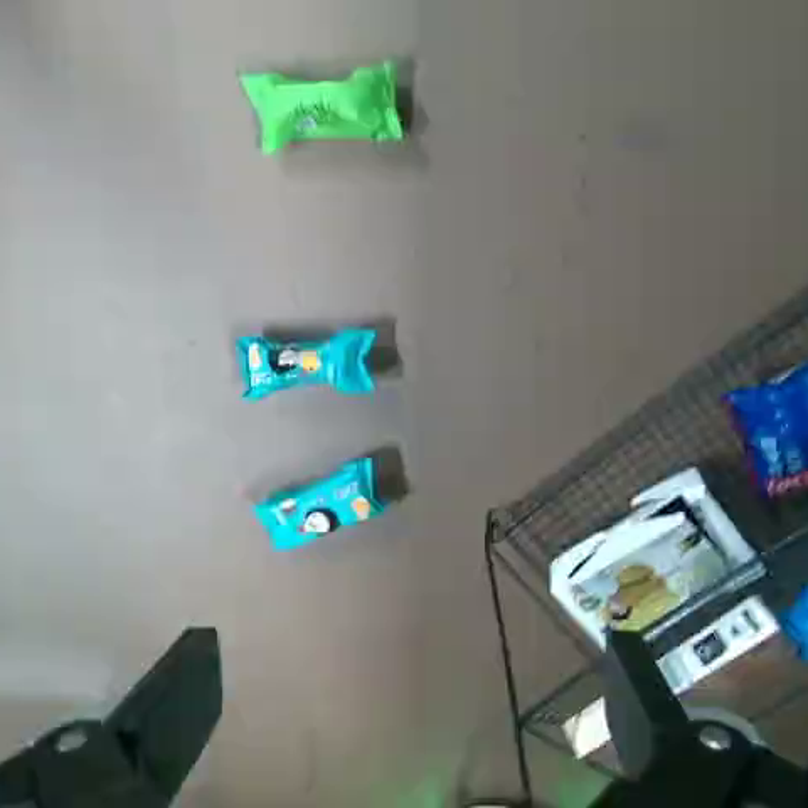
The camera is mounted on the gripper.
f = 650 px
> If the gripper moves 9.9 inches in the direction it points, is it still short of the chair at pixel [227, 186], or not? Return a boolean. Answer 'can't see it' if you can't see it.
can't see it
> Where in the image do you see any box, and how far from the camera (in inches)? Answer 'can't see it' if you can't see it.
[653, 564], 21.1 inches
